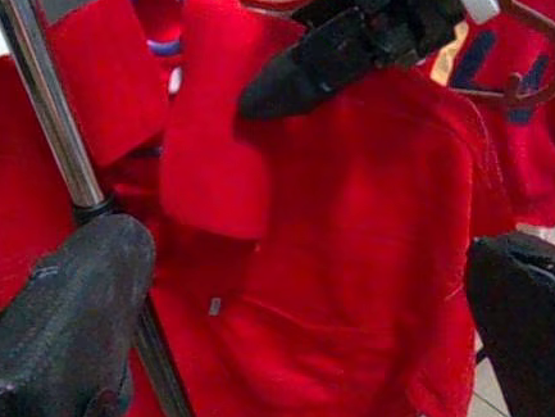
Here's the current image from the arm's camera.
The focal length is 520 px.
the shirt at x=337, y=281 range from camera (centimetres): 35
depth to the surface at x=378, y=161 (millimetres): 306
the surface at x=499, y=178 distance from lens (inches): 12
